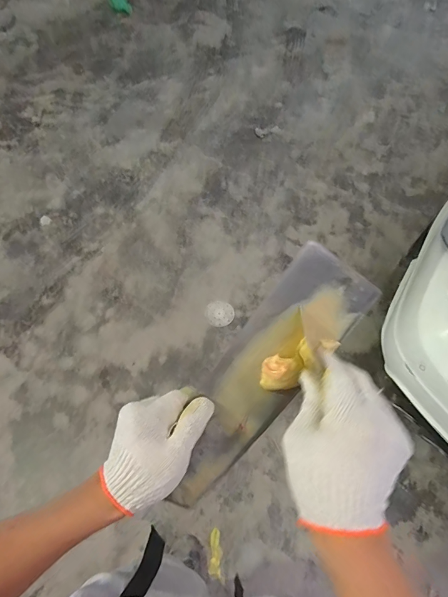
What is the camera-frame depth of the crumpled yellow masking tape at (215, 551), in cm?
127.7
